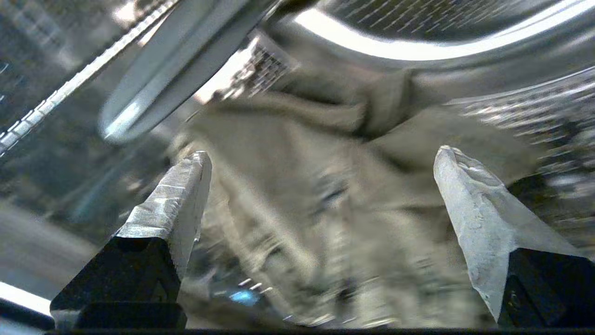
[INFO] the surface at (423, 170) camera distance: 9.6 inches
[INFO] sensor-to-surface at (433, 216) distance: 9.0 inches
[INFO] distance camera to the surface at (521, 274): 2.7 inches
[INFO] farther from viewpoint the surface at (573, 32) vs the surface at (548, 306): The surface at (573, 32)
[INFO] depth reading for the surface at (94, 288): 2.5 inches
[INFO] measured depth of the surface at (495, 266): 3.1 inches
